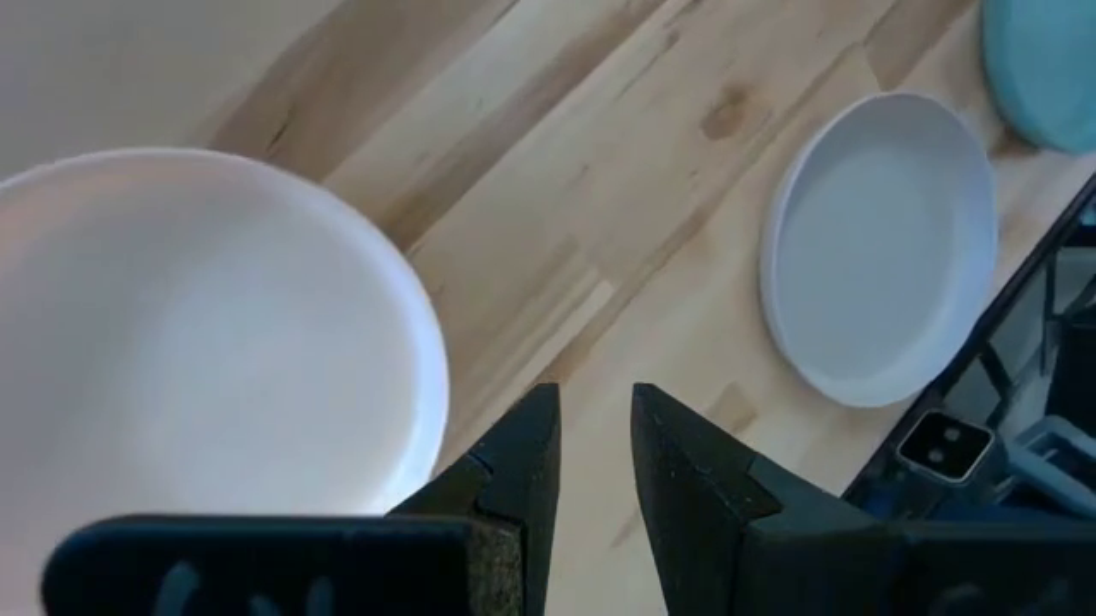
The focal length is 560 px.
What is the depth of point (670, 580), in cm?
8.1
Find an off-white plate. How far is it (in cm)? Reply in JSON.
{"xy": [881, 233], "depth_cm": 34.6}
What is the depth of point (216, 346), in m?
0.220
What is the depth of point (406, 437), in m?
0.247
